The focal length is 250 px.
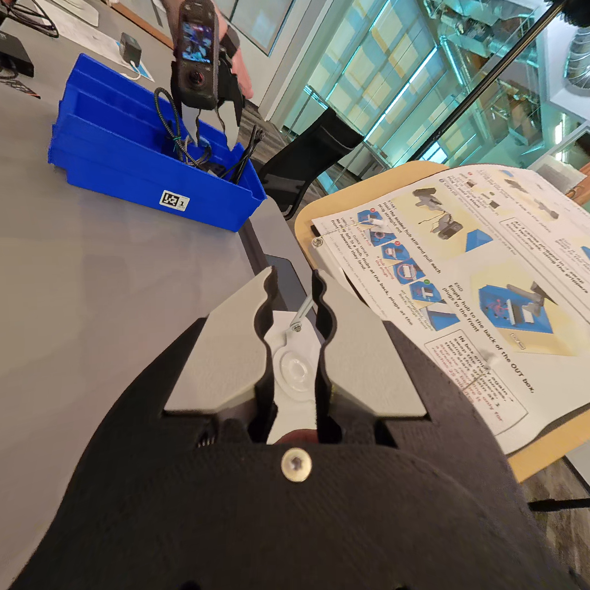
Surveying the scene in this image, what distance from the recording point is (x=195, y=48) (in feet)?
0.960

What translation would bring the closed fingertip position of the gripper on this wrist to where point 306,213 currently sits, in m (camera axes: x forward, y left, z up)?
(0.174, -0.015, 0.093)

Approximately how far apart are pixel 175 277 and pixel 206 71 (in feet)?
0.849

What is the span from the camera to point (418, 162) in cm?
35.0

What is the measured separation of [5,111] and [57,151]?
6.39 inches

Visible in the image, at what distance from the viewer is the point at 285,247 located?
0.613m

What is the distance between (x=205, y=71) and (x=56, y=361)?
35.2cm

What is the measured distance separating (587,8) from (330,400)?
205.3 centimetres

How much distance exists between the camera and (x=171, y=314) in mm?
319

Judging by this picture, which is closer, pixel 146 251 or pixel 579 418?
pixel 579 418

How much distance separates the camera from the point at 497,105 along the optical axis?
13.719 ft

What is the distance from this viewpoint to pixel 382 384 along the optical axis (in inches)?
2.77

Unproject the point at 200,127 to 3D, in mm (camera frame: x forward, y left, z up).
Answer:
(509, 194, 345)

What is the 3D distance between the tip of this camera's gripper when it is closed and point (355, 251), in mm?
155

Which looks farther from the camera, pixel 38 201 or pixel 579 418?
pixel 38 201

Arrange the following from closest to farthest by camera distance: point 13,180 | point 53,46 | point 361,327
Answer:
point 361,327
point 13,180
point 53,46

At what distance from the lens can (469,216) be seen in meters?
0.299

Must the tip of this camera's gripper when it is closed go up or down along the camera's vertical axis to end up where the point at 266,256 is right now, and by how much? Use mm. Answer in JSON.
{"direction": "up", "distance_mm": 69}

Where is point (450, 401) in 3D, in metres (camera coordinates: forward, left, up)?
(0.066, -0.041, -0.028)

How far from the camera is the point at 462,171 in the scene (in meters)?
0.335

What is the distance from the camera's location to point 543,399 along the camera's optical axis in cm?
21.4

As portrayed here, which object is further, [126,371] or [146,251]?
[146,251]

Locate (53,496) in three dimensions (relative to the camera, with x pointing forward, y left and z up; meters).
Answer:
(0.178, 0.174, -0.145)

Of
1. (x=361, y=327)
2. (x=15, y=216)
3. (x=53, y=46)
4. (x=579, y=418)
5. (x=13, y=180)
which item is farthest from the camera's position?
(x=53, y=46)

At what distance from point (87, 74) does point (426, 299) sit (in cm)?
61.2

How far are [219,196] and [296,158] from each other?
0.887m

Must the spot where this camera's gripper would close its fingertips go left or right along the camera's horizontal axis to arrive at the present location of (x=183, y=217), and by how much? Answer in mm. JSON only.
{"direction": "left", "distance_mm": 202}
